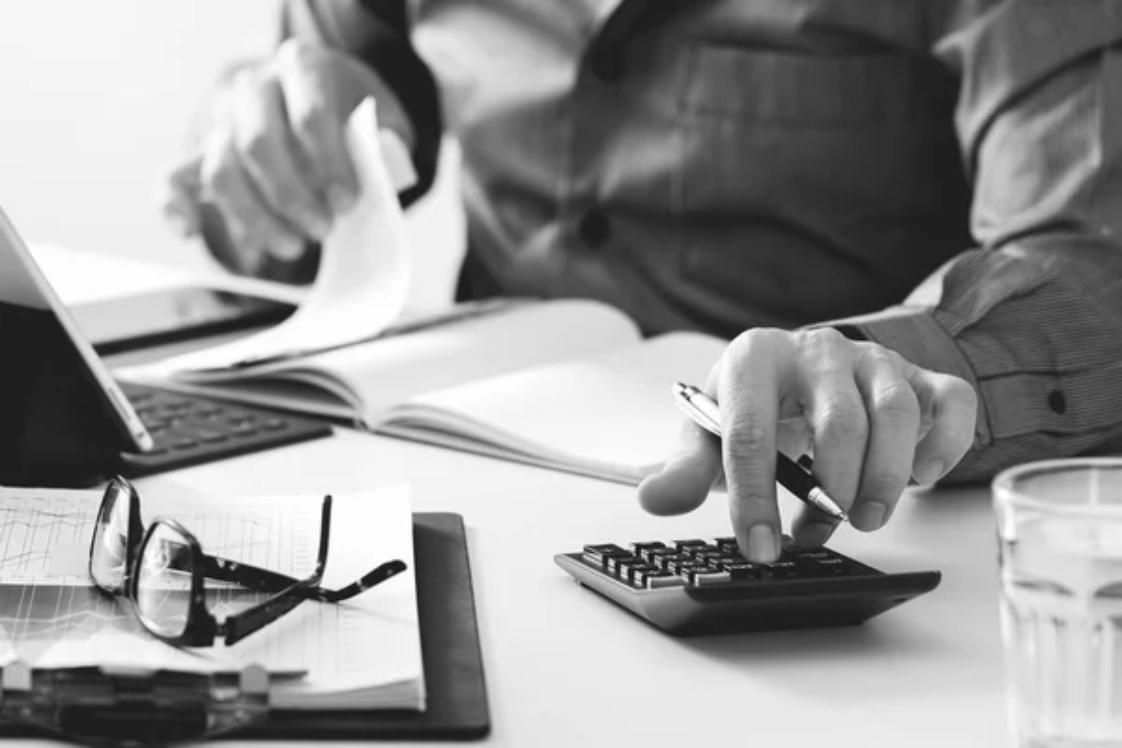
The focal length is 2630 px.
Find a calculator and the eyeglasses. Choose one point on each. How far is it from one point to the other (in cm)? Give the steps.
Calculator: pixel (741, 586), depth ≈ 113.2 cm
Eyeglasses: pixel (187, 567), depth ≈ 113.8 cm
Difference in the image plane ≈ 23.9 cm
Depth difference = 113.8 − 113.2 = 0.6 cm
Straight-line distance = √(difference in the image plane² + depth difference²) = √(23.9² + 0.6²) = 23.9 cm
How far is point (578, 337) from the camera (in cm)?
167.2
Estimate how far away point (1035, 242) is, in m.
1.504
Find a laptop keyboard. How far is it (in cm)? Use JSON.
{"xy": [206, 431], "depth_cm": 146.9}
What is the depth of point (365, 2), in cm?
205.2
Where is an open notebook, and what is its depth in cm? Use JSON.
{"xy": [494, 384], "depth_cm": 151.9}
